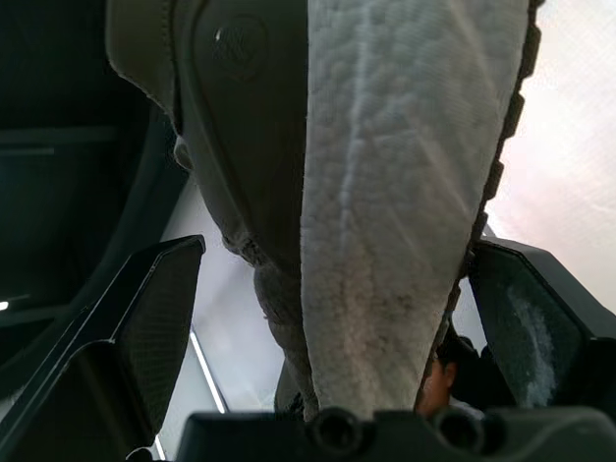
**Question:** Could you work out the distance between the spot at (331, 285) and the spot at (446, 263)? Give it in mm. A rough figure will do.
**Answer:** 24

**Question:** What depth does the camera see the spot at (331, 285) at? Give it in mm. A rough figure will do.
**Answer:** 76

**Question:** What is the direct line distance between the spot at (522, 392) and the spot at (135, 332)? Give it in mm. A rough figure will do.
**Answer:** 76

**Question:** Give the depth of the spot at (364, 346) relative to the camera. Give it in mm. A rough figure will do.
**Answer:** 81

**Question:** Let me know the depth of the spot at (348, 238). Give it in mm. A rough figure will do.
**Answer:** 73

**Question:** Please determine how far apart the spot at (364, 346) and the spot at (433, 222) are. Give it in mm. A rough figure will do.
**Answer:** 30

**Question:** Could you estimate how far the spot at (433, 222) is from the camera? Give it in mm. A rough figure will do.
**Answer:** 74

